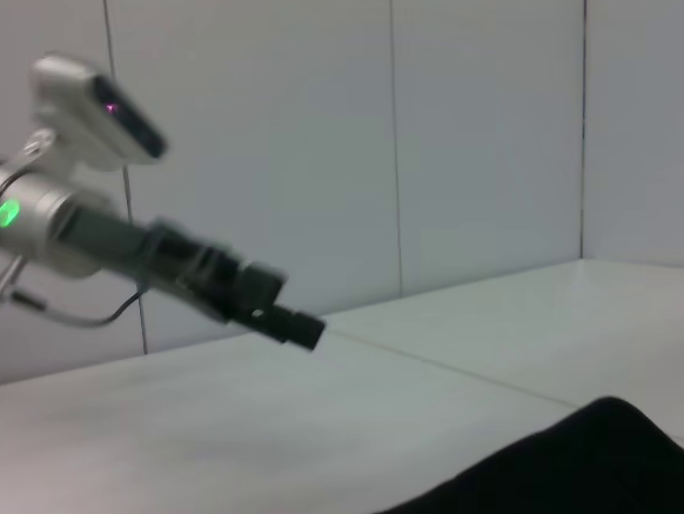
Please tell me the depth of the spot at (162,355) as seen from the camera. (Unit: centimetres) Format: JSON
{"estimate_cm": 82.1}

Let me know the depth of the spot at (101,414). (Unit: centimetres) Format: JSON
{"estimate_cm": 63.9}

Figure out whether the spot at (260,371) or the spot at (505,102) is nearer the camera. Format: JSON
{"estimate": "spot at (260,371)"}

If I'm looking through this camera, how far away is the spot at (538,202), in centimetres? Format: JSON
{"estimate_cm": 117.3}

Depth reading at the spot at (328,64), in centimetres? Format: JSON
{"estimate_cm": 92.4}

